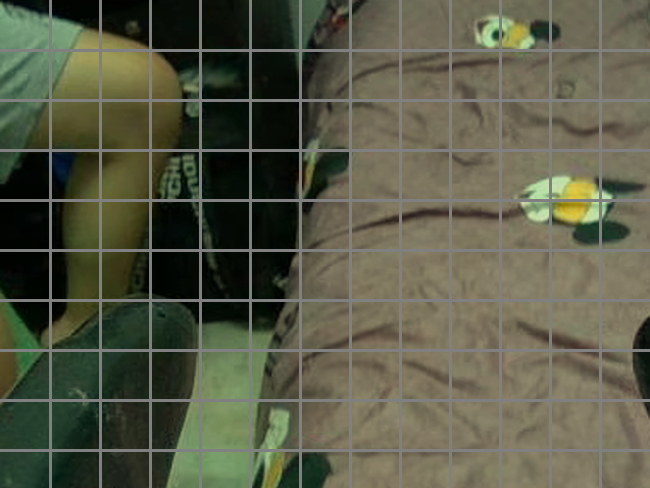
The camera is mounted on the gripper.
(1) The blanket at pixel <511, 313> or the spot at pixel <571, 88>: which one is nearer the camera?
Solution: The blanket at pixel <511, 313>
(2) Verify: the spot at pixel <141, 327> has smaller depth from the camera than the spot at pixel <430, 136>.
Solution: Yep
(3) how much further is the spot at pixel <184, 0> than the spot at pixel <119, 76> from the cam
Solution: 8.3 inches
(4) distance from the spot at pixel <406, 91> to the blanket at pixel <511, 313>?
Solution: 18.4 inches
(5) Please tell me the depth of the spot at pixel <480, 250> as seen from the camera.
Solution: 26.1 inches
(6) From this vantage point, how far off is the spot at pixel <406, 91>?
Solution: 37.6 inches
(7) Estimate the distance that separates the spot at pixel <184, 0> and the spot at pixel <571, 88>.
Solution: 21.8 inches
